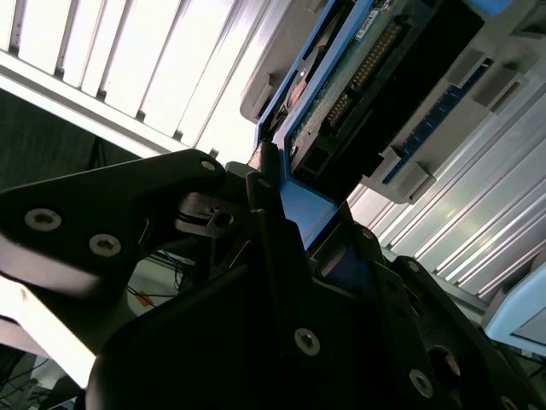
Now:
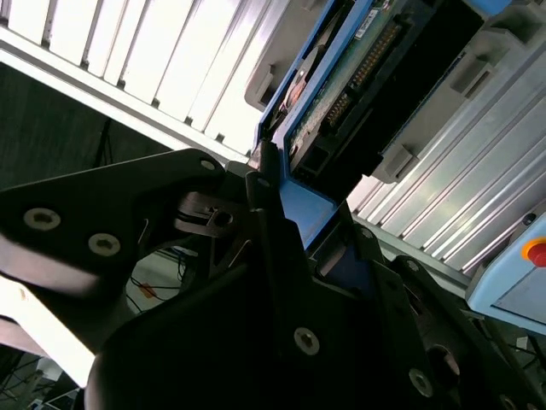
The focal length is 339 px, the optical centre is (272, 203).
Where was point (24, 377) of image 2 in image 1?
[19, 385]
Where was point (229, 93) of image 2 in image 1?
[223, 105]
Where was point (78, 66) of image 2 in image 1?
[52, 75]
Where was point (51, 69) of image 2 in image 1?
[22, 78]
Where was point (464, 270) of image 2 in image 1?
[480, 294]
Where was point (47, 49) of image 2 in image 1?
[15, 56]
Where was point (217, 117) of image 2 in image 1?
[210, 132]
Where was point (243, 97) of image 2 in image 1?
[239, 110]
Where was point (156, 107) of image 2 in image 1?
[141, 120]
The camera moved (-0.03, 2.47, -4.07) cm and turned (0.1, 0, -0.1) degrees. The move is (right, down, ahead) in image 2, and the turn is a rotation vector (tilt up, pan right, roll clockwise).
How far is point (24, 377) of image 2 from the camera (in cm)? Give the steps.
In image 1: (19, 385)
Lens distortion: small
With the camera's turn undone = (19, 385) rotated by (-0.1, 0, 0.1) degrees = (18, 385)
Disparity in y = 385 − 377 = 8 px, too small to triangulate
Depth by eye ≈ 191.6 cm
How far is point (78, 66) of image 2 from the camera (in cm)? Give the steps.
In image 1: (52, 75)
Lens distortion: small
With the camera's turn undone = (52, 75) rotated by (-0.1, 0, 0.1) degrees = (52, 75)
Disparity in x = 52 − 78 = -26 px
Pixels from centre = 52 − 272 = -220 px
Depth = (focal length × move right − pixels from centre × move ahead) / disparity = (339 × (-0.03) − (-220) × (-4.07)) / (-26) = (-10.17 − 895.4) / (-26) = -905.57 / (-26) = 34.8 cm
